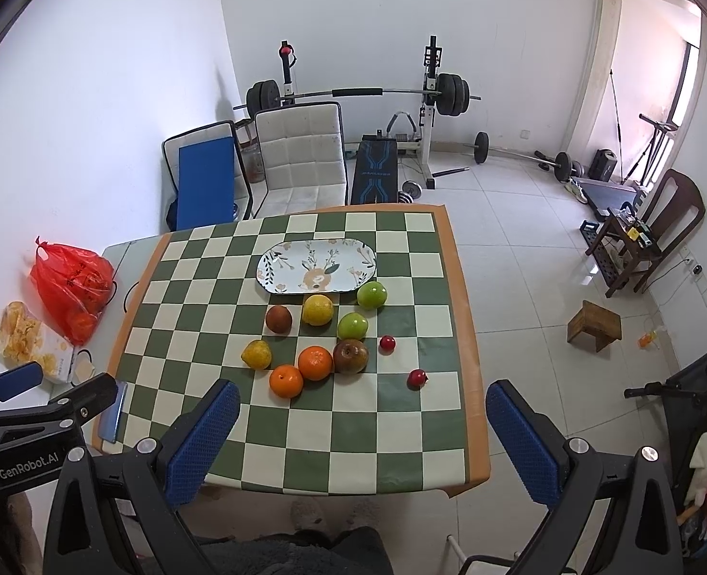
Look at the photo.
the spot at (228, 297)/the spot at (212, 153) closer to camera: The spot at (228, 297)
3D dist the spot at (316, 165) to the spot at (431, 51): 1.20m
nearer item, the spot at (214, 61) vs the spot at (580, 126): The spot at (214, 61)
the spot at (316, 165) depth from viewpoint: 1.32m
camera-to-spot at (431, 51) distance: 1.44m
lens-to-spot at (285, 65) distance: 1.54m
point-to-point distance the spot at (214, 61)–the spot at (285, 65): 0.52m
